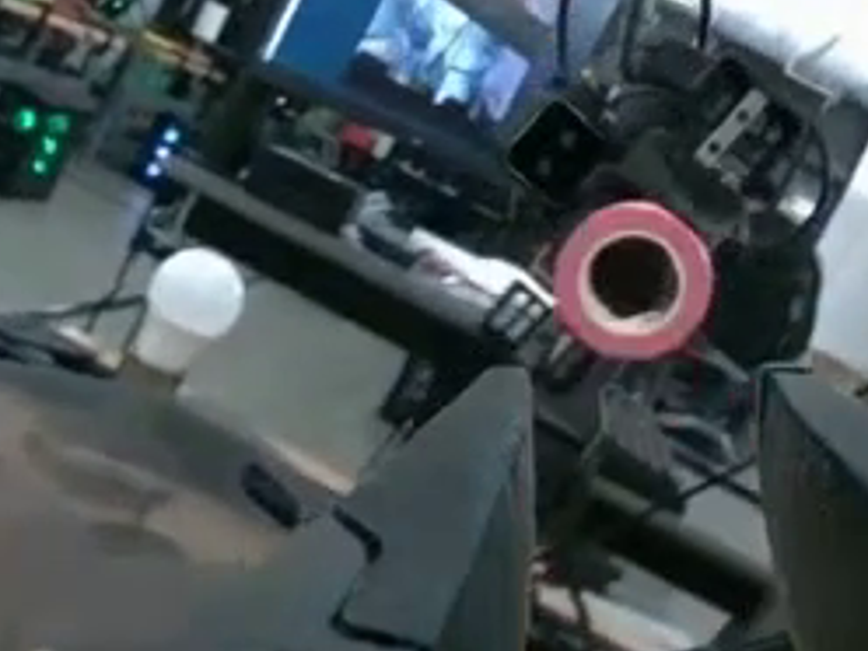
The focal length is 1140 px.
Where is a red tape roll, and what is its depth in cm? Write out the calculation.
Pixel: (638, 337)
Edges: (554, 281), (712, 281)
Apparent span = 712 − 554 = 158 px
True span ≈ 6.3 cm
Distance = focal length × true span / apparent span = 1140 × 6.3 / 158 = 45.5 cm
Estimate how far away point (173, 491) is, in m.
0.668
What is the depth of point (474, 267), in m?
1.212
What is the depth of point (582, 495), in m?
0.782
